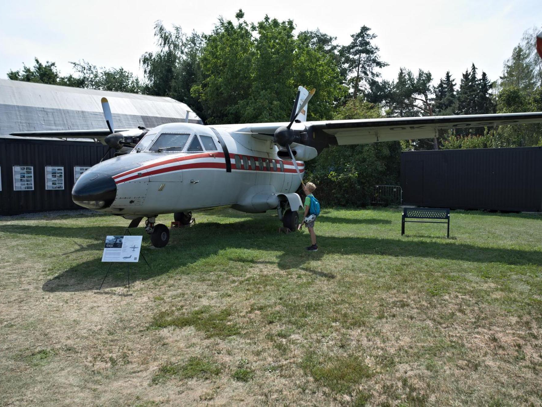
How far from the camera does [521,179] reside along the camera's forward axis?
18052mm

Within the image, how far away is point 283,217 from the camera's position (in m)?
12.8

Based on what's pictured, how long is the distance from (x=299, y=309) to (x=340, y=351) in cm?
132

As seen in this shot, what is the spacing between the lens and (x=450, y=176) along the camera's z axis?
20.0 meters

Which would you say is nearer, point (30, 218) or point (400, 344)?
point (400, 344)

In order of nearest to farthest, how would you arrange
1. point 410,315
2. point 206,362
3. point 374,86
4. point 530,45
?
1. point 206,362
2. point 410,315
3. point 530,45
4. point 374,86

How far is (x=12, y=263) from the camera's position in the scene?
8272mm

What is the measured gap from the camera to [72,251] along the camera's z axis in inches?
372

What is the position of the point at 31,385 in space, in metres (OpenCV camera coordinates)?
(-2.16, 1.64, 3.62)

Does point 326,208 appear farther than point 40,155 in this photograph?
Yes

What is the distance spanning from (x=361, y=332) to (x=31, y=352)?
3666 millimetres

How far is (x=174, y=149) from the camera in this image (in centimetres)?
972

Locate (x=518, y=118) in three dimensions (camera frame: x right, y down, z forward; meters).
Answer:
(6.50, -2.23, 10.20)

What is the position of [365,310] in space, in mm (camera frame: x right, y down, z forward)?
(1303, 1475, 5401)

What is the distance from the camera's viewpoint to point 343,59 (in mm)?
52194

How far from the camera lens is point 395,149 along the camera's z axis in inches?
995

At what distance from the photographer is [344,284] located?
666 centimetres

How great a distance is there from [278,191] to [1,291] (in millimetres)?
9447

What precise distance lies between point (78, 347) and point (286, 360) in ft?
7.62

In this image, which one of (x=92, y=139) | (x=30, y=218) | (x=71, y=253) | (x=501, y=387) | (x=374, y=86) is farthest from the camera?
(x=374, y=86)

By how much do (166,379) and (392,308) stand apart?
3.22 metres

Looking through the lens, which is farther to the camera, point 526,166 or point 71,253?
point 526,166

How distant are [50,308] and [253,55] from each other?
23.5 metres
